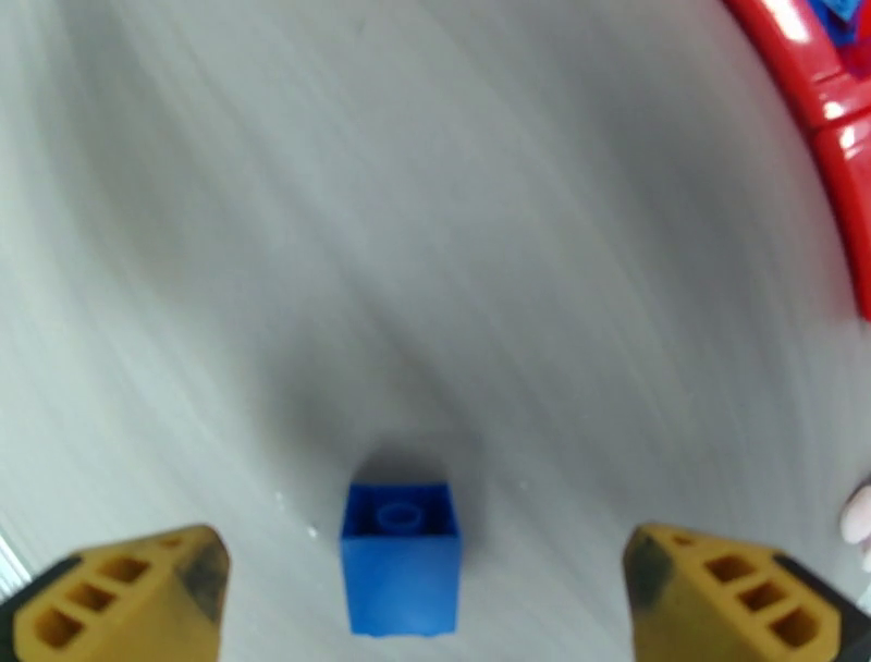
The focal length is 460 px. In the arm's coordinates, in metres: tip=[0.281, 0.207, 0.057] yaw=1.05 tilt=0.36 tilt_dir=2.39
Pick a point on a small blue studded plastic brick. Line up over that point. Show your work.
Small blue studded plastic brick: pixel (401, 531)
Where the gripper would land: (425, 472)
Error right in the picture ≈ -0.008 m
Error up in the picture ≈ -0.008 m
Picture right, in the arm's axes = (cos(yaw), sin(yaw)) = (cos(1.05), sin(1.05)) = (0.498, 0.867)
Picture up, in the arm's axes = (-sin(yaw), cos(yaw)) = (-0.867, 0.498)
Move = error right × picture right + error up × picture up = -0.008 × (0.498, 0.867) + (-0.008) × (-0.867, 0.498) = (0.003, -0.011) m
Goal = tip + move = (0.281, 0.207) + (0.003, -0.011) = (0.284, 0.196) m
Distance to move = √(0.003² + (-0.011)²) = 0.011 m
Lined up already (within 0.02 m)? 0.011 < 0.02, so yes
